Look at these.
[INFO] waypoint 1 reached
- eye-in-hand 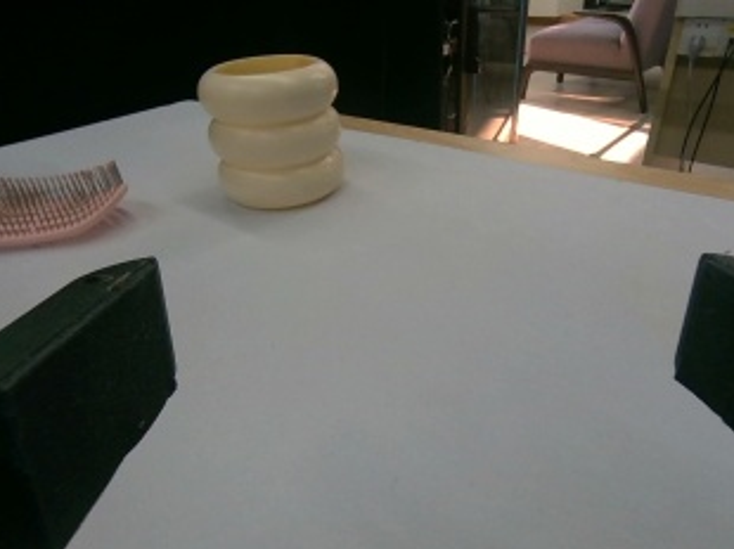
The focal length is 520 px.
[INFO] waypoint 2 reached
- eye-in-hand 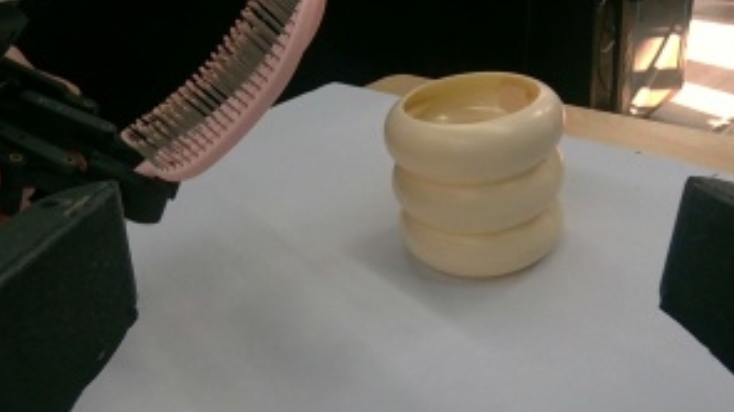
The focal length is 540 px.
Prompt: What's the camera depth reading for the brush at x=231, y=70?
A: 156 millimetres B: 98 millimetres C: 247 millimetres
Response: C: 247 millimetres

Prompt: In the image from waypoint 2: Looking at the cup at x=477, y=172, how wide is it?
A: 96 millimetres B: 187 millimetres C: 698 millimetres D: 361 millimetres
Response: A: 96 millimetres

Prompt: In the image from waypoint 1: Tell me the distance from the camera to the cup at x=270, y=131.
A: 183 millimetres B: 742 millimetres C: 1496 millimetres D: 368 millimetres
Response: D: 368 millimetres

